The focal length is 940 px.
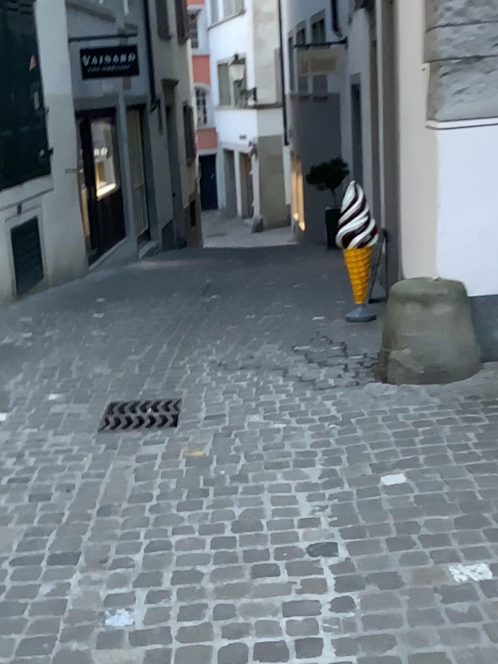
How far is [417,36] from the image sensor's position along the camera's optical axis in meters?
4.43

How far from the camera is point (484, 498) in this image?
3.10m

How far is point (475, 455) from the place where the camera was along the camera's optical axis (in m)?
3.51

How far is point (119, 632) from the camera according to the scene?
8.15ft

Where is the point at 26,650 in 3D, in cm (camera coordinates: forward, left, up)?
(243, 57, -81)

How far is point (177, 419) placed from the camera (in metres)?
4.31

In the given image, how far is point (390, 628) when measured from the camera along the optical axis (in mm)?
2386

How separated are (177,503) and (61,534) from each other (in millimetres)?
425

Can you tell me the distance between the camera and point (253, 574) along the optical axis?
2749mm

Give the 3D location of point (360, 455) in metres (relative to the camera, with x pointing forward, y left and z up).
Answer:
(3.63, -0.42, -0.47)

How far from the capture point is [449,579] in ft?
8.51

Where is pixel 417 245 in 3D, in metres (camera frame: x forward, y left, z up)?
(4.69, -0.83, 0.43)

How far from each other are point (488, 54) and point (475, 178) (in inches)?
22.9

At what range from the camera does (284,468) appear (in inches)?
141
